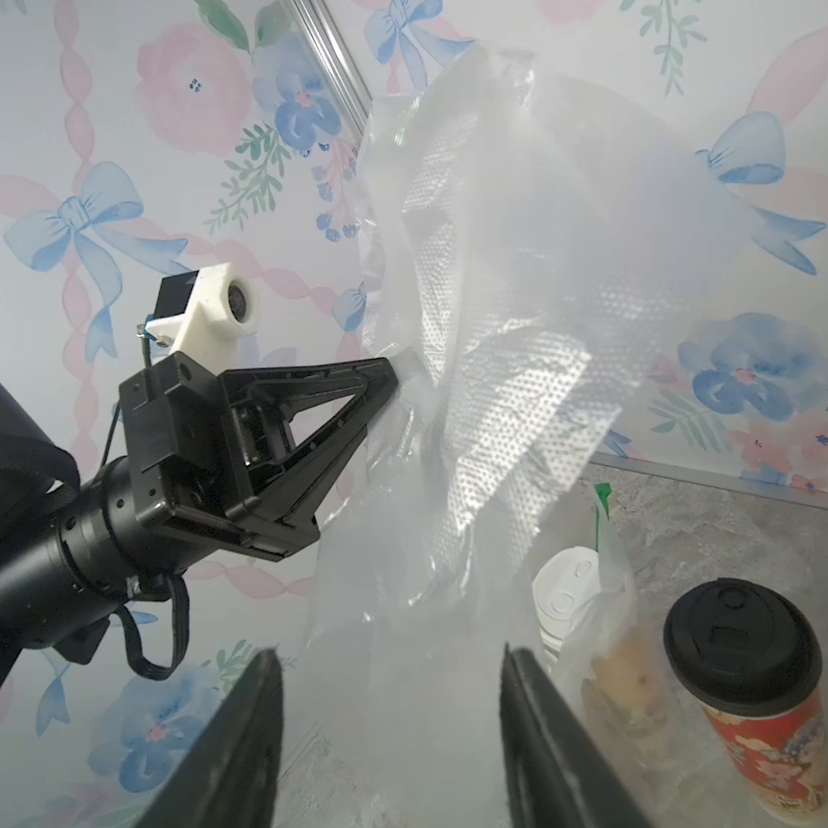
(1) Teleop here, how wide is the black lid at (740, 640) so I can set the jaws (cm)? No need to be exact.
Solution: 9 centimeters.
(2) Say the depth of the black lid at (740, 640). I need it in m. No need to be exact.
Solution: 0.34 meters.
